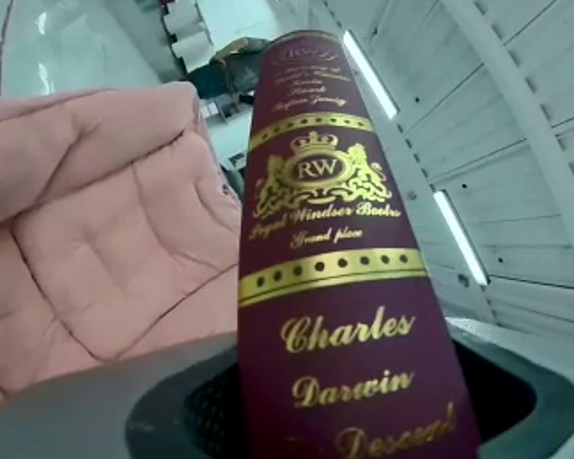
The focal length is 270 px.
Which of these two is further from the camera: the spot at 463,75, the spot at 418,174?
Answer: Comparing the spot at 463,75 with the spot at 418,174, the object at greater depth is the spot at 418,174.
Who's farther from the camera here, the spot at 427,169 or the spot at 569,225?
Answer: Of the spot at 427,169 and the spot at 569,225, the one with the larger depth is the spot at 427,169.
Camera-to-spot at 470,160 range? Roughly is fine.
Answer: The spot at 470,160 appears at a camera distance of 222 centimetres.
